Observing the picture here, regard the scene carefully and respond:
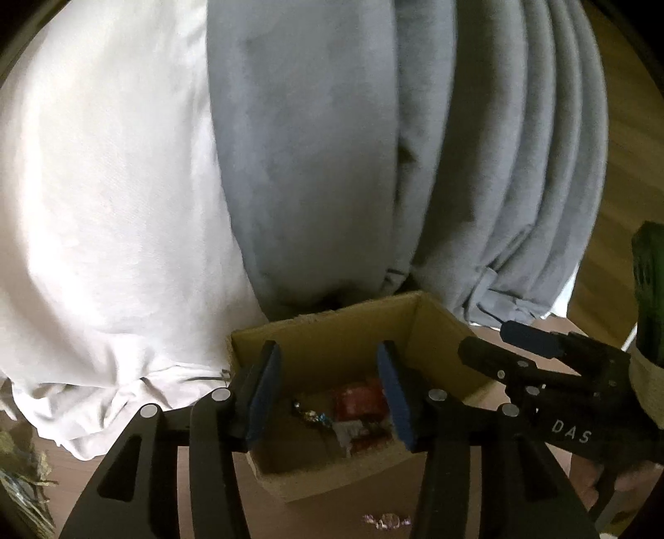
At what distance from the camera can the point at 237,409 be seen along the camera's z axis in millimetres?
73

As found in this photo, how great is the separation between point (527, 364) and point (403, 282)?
0.261 meters

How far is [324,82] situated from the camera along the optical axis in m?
0.155

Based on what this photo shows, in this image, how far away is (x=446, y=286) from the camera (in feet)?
0.980

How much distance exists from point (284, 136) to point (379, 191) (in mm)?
96

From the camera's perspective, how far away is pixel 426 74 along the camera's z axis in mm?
161

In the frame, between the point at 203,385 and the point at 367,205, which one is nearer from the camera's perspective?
the point at 367,205

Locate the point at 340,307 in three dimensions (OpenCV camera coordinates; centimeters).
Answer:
(1.4, 3.3, 32.7)

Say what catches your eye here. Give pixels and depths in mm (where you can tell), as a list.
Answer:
- foil-wrapped candy [309,414]: 286 mm
- loose wrapped candy [383,520]
- open cardboard box [436,327]: 284 mm
- red packet [359,400]: 303 mm

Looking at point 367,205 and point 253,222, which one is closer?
point 367,205

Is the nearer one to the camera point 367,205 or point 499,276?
point 367,205

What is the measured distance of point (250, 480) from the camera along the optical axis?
223 mm

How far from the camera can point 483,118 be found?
0.192 meters

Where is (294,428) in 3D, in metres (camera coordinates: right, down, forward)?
(-0.044, 0.184, 0.281)

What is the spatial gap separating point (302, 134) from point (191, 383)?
348mm

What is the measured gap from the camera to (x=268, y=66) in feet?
0.498

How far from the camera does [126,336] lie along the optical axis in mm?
234

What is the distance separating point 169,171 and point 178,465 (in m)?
0.331
